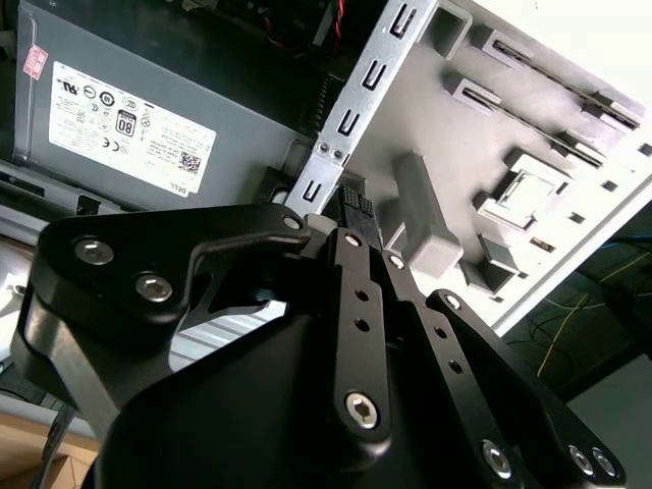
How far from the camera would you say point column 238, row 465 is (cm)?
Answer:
~5.5 centimeters
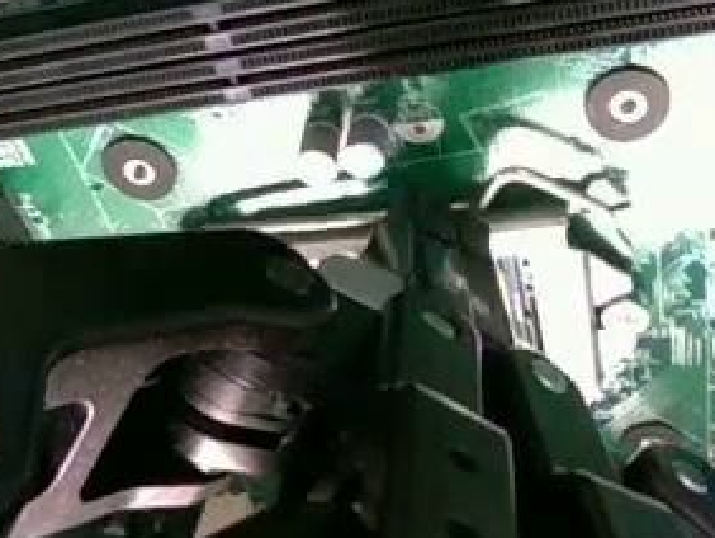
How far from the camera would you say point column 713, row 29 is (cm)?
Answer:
~12.7 centimeters
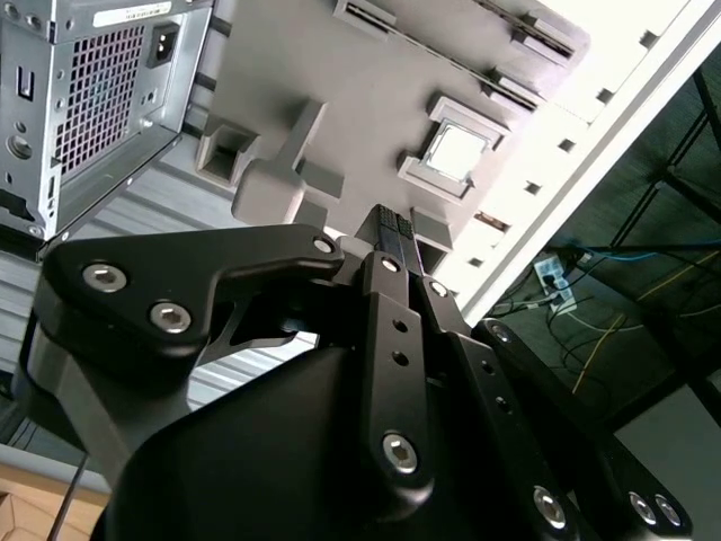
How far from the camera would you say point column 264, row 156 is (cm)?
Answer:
~34.4 centimeters
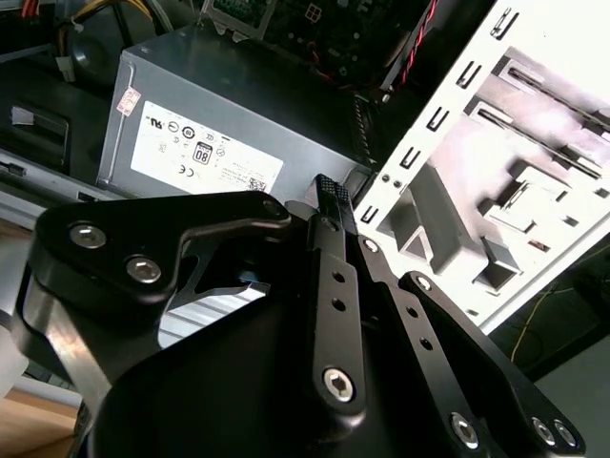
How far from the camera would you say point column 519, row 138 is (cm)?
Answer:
~35.0 centimeters
